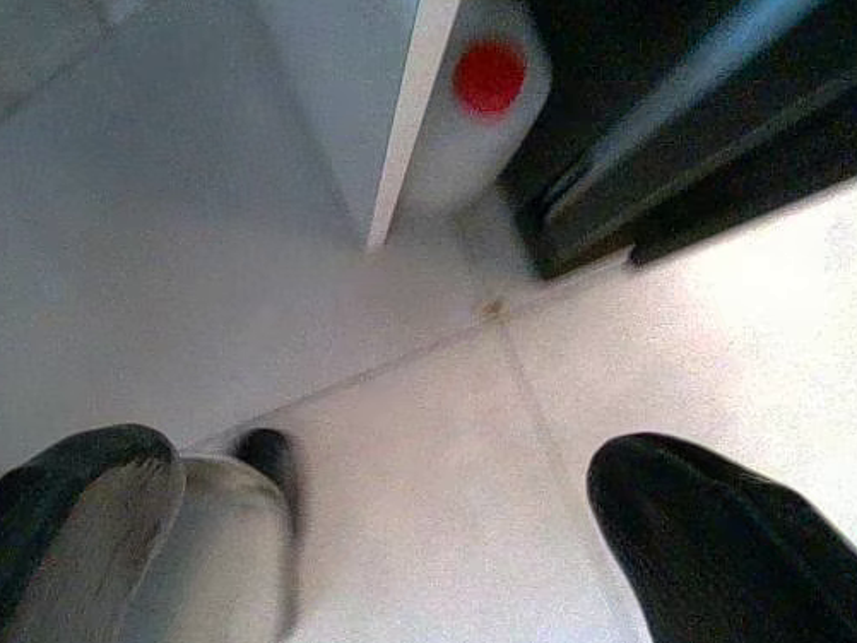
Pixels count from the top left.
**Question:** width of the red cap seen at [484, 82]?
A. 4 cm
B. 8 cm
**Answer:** A

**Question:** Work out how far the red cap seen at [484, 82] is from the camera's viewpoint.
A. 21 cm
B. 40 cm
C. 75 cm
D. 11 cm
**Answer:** B

